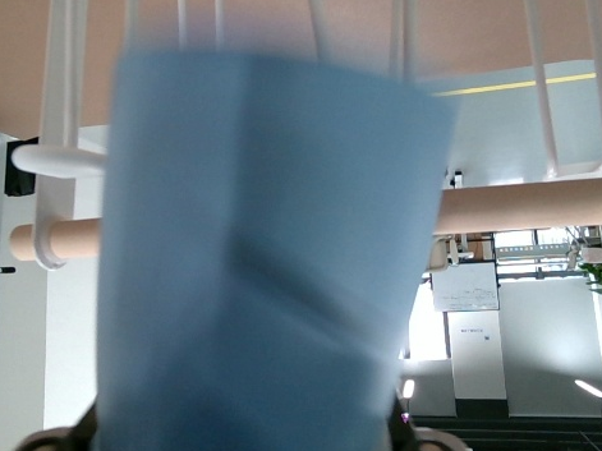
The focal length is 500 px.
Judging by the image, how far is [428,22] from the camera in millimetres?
362

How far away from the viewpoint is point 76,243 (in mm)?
168

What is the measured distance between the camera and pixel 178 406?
8.5 cm

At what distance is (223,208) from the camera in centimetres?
7.9

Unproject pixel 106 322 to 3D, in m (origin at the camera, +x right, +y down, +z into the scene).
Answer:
(-0.035, 0.018, 0.090)

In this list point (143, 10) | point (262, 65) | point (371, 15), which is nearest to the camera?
point (262, 65)

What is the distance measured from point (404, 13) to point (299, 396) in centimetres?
27.6

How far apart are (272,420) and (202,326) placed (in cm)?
2.1

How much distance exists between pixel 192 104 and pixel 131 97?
13 millimetres

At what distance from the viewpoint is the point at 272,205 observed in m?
0.079

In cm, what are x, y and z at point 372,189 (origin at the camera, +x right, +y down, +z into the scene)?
(1.2, -0.6, 8.3)

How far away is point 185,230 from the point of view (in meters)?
0.080

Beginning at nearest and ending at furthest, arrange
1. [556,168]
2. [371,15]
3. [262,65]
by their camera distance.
[262,65] → [556,168] → [371,15]

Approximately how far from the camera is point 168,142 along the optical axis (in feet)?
0.259

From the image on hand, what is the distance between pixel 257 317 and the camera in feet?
0.271

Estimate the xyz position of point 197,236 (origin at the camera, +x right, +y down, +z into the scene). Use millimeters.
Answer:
(-17, 2, 80)

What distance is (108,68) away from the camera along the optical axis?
0.402m

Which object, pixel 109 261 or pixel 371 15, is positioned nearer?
pixel 109 261

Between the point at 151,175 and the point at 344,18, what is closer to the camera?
the point at 151,175

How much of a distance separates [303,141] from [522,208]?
0.092m

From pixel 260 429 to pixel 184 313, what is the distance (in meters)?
0.025

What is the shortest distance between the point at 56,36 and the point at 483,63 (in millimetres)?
391
